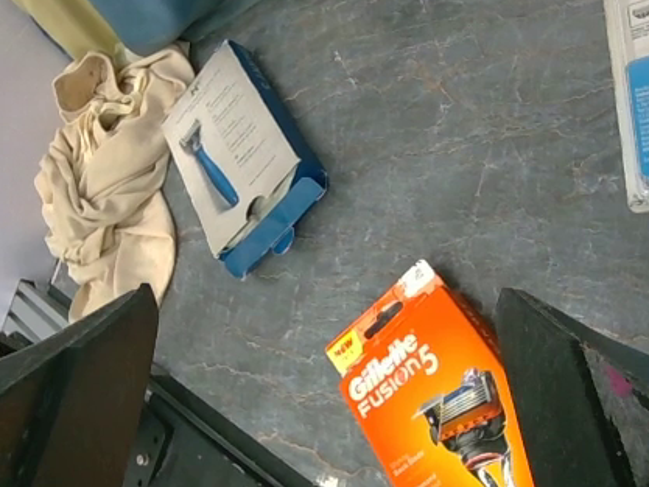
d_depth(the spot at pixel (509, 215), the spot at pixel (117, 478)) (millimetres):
256
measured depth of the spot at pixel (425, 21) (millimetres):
461
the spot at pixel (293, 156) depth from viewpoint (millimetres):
475
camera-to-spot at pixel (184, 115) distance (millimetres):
589
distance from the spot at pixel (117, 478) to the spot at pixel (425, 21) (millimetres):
419
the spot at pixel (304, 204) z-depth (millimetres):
472
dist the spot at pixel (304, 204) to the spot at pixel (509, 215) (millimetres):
161
